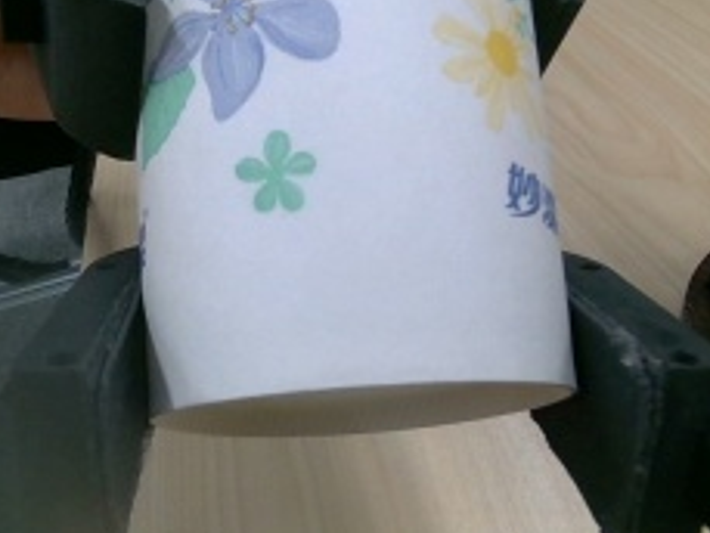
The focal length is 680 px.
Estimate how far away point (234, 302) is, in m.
0.072
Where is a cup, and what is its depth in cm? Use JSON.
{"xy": [355, 308], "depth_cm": 6.8}
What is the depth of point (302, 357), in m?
0.069
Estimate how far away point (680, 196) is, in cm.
26.0
